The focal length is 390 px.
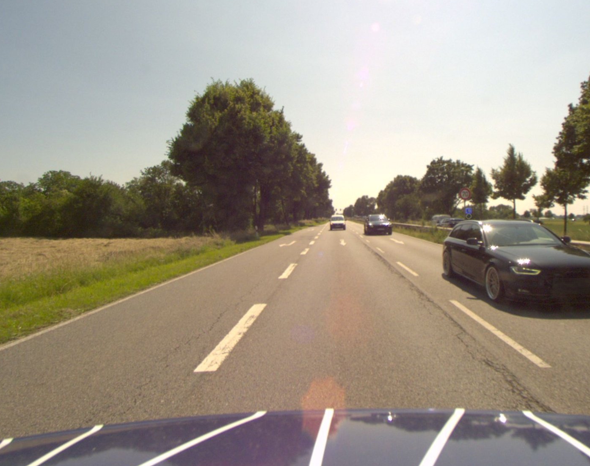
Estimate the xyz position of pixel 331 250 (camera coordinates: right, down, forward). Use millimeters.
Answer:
(1870, 850, 18607)

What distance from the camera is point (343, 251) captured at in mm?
17755

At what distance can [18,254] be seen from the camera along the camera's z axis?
95.2ft

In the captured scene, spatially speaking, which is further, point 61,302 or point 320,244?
point 320,244

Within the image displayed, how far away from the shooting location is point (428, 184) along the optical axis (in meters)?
62.1

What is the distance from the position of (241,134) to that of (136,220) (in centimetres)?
3060

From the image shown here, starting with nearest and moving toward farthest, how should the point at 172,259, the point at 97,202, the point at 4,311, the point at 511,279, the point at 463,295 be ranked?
the point at 511,279, the point at 463,295, the point at 4,311, the point at 172,259, the point at 97,202

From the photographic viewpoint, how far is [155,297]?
8.77 metres

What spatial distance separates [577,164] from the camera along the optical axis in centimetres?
2684

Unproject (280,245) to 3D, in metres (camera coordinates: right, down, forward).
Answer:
(-0.69, 0.73, 22.72)

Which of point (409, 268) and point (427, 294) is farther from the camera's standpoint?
point (409, 268)

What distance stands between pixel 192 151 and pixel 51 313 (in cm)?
2495

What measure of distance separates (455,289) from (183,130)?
26.8 metres

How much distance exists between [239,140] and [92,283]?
19845 millimetres

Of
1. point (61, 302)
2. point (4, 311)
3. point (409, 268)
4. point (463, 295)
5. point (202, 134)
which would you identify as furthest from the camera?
point (202, 134)

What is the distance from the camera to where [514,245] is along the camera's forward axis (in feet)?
25.7

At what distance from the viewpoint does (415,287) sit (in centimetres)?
864

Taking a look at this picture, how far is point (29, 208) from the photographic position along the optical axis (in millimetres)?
63713

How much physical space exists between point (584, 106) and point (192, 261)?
25.7 m

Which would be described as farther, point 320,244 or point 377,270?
point 320,244

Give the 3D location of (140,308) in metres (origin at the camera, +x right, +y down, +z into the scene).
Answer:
(-2.90, 1.44, 7.80)

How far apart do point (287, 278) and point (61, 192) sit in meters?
58.1

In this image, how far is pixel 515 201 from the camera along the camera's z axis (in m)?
43.9
